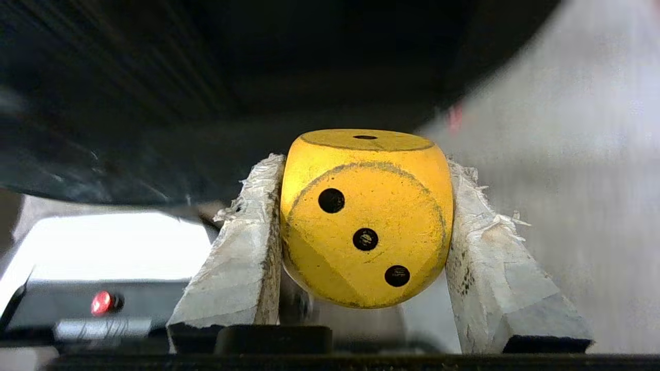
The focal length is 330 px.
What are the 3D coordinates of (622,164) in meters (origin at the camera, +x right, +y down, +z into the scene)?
(0.620, -0.050, 0.698)

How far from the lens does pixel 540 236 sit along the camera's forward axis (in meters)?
0.66

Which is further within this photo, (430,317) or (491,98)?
(491,98)

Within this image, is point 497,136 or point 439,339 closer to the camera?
point 439,339

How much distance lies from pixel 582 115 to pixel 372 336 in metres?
0.67

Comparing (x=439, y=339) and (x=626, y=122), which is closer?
(x=439, y=339)

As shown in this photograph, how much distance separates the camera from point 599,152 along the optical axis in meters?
0.71

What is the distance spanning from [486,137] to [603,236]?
29.6 cm

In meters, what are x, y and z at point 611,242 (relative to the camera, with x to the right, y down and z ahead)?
(0.554, 0.108, 0.647)

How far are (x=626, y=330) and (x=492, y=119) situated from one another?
47.0 centimetres

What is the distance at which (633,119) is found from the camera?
0.73 m

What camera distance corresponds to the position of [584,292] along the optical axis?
24.53 inches

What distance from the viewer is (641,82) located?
757 millimetres

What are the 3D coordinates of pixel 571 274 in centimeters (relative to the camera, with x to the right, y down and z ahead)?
(46.4, 16.7, 63.3)

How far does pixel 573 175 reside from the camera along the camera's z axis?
27.19 inches

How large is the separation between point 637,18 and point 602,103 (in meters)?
0.27

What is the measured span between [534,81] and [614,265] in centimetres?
42.8

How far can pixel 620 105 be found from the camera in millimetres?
743

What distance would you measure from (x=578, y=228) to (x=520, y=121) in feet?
0.83

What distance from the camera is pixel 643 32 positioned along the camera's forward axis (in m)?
0.80

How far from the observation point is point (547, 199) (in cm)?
67.9
